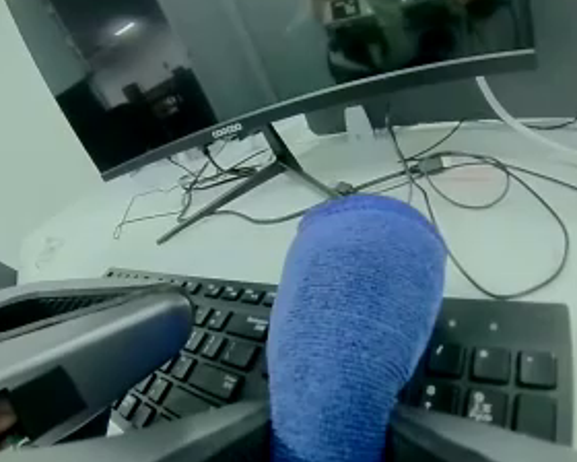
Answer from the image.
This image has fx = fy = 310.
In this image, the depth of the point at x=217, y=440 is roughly 7 centimetres.
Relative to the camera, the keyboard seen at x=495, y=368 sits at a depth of 10 centimetres.
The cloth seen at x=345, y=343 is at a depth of 9 centimetres.
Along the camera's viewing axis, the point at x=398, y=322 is 9 centimetres out.
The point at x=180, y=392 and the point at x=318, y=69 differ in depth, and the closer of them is the point at x=180, y=392.
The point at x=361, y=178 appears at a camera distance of 36 centimetres.
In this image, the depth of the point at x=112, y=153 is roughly 46 centimetres.
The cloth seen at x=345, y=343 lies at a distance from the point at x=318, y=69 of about 26 centimetres.
